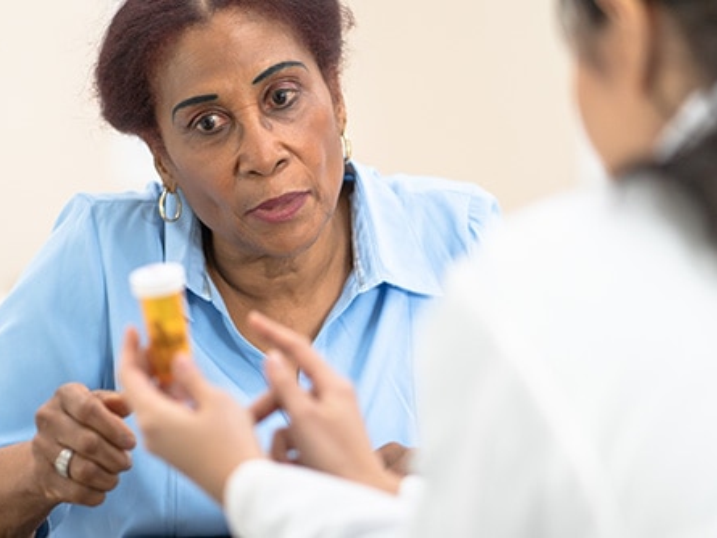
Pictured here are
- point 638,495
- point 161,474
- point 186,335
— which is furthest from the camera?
point 161,474

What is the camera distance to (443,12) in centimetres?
501

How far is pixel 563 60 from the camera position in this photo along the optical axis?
4.79 metres

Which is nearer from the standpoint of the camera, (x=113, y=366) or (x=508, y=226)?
(x=508, y=226)

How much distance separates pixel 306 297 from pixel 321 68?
0.30m

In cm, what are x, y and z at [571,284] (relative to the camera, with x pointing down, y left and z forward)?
(1, -12, 81)

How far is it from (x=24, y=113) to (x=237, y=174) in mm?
2664

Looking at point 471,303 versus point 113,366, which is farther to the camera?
point 113,366

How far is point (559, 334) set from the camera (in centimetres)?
80

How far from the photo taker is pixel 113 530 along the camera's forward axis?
5.35 ft

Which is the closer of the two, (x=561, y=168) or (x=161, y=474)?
(x=161, y=474)

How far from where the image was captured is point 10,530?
156 centimetres

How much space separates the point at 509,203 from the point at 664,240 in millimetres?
4218

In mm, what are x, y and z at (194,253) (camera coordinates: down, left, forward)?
(-20, 212, 1758)

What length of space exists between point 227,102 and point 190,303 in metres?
0.27

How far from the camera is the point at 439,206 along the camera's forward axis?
1882 mm

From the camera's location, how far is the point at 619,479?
783mm

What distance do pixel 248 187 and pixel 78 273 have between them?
9.7 inches

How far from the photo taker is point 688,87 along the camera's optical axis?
0.86 metres

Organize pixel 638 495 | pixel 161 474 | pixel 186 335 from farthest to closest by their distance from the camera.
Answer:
pixel 161 474 > pixel 186 335 > pixel 638 495

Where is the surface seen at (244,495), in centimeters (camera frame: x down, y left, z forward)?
(16, 8, 97)

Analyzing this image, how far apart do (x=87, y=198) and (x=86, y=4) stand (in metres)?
2.58

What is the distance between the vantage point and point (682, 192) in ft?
2.75
